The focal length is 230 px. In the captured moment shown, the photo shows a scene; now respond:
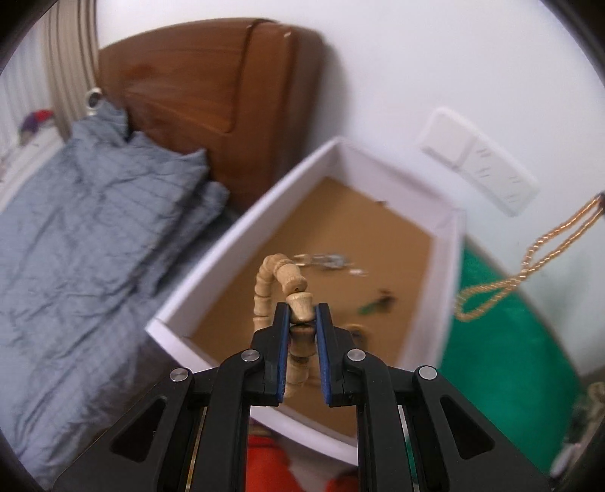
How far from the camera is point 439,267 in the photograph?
356mm

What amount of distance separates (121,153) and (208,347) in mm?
896

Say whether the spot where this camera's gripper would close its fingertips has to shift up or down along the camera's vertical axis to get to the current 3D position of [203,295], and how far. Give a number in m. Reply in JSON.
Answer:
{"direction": "down", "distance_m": 0.028}

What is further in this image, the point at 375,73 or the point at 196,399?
the point at 375,73

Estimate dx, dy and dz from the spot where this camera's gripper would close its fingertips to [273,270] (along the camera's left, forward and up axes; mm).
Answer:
(16, 10, 23)

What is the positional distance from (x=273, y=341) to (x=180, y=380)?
4.2cm

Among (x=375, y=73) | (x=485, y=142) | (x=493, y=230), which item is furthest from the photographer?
(x=493, y=230)

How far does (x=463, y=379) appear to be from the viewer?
32.0cm

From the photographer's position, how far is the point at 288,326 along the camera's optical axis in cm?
11.0

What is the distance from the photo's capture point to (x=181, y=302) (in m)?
0.25

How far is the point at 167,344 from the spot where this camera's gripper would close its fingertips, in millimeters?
183

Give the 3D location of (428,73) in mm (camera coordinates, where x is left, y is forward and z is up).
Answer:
(-225, 277, 311)

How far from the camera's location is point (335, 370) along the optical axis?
79 mm

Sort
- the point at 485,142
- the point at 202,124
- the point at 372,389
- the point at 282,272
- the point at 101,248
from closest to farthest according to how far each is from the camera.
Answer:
the point at 372,389 < the point at 282,272 < the point at 485,142 < the point at 202,124 < the point at 101,248

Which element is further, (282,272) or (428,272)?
(428,272)

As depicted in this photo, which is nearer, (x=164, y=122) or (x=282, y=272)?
(x=282, y=272)

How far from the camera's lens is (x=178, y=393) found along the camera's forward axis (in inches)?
2.30

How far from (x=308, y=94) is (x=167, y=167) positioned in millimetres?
484

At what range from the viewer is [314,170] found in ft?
1.47

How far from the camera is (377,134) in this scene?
0.43 meters

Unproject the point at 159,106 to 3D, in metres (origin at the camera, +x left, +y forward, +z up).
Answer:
(0.508, 0.608, 0.516)

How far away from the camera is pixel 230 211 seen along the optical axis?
29.11 inches

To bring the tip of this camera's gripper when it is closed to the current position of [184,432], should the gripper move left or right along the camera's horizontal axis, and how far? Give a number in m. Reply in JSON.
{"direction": "left", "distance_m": 0.038}

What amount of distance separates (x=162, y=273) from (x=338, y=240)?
52.6 centimetres

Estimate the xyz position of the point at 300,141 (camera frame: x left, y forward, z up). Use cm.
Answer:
(0.0, 53.6, 26.9)

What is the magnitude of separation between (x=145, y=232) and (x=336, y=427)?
2.227 feet

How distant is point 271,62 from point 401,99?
0.25 m
